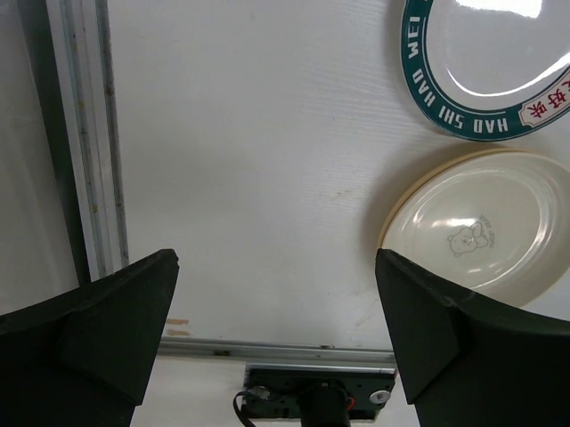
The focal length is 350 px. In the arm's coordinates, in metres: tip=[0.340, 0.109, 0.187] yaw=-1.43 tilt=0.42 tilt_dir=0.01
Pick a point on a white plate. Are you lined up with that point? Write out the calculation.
White plate: pixel (485, 226)
Spot straight below the gripper: (269, 146)
Error right in the picture ≈ 0.212 m
Error up in the picture ≈ -0.085 m
Picture right, in the arm's axes = (cos(yaw), sin(yaw)) = (cos(-1.43), sin(-1.43)) = (0.140, -0.990)
Picture up, in the arm's axes = (-sin(yaw), cos(yaw)) = (0.990, 0.140)
Move = error right * picture right + error up * picture up = 0.212 * (0.140, -0.990) + (-0.085) * (0.990, 0.140) = (-0.054, -0.222) m
Goal = tip + move = (0.340, 0.109) + (-0.054, -0.222) = (0.286, -0.113) m
Distance to move = sqrt((-0.054)^2 + (-0.222)^2) = 0.228 m
Lined up (within 0.02 m)? 0.228 >= 0.02, so no
